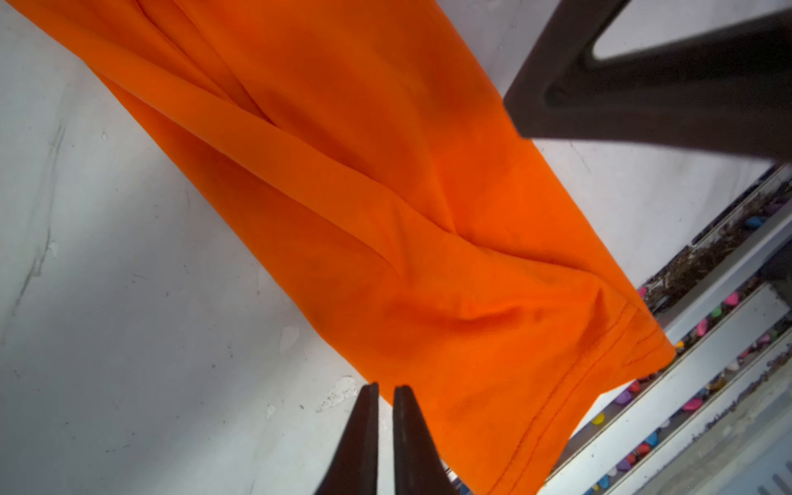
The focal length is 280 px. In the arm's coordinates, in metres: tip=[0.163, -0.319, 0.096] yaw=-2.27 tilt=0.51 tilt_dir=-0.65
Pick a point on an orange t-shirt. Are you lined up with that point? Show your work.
Orange t-shirt: at (326, 114)
Spot straight below the gripper: (393, 347)
Offset right in the picture ≈ -0.038 m
Offset up in the picture ≈ 0.122 m
Picture right, in the arm's axes = (cos(yaw), sin(yaw)) = (cos(-2.27), sin(-2.27)) = (-0.644, -0.765)
Picture up, in the arm's axes = (-sin(yaw), cos(yaw)) = (0.765, -0.644)
Move = offset right × picture right + offset up × picture up = -0.038 × (-0.644, -0.765) + 0.122 × (0.765, -0.644) = (0.118, -0.049) m
Goal = tip + move = (0.163, -0.319) + (0.118, -0.049) = (0.281, -0.368) m
Distance to move = √(0.118² + (-0.049)²) = 0.128 m
Lined up (within 0.02 m)? 0.128 ≥ 0.02, so no
